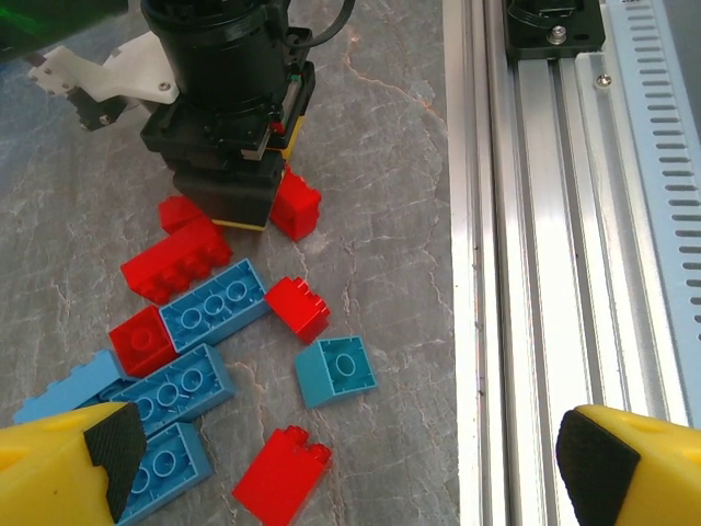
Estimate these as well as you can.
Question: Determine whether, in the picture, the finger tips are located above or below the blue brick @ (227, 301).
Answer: below

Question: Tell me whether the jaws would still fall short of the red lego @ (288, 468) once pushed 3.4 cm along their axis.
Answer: yes

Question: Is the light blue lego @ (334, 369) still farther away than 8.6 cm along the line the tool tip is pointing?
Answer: yes

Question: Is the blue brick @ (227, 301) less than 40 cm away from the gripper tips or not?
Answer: yes

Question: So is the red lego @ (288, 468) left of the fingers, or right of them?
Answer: left

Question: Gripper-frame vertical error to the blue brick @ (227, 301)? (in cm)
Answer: down: 6.6 cm

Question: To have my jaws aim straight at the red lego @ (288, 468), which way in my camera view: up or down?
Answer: down

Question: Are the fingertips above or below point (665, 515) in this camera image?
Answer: above

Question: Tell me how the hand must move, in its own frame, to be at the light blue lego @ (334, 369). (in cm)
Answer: left: 0.9 cm, then down: 8.5 cm, then forward: 12.1 cm

